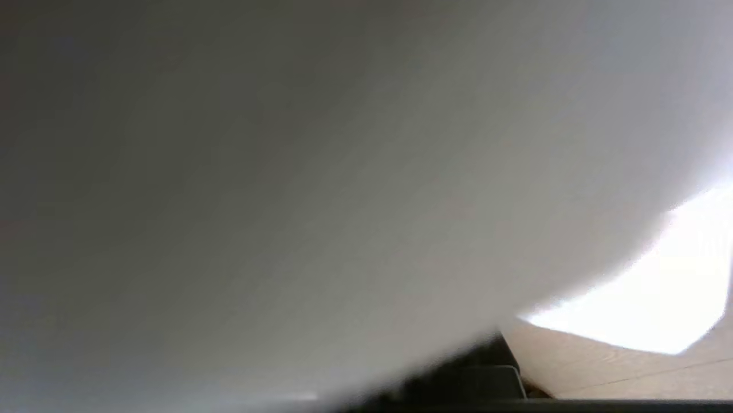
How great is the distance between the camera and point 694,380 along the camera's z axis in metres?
0.660

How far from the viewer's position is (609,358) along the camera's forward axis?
2.350 ft

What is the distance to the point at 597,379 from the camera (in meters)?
0.742

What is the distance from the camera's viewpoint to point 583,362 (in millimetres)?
739
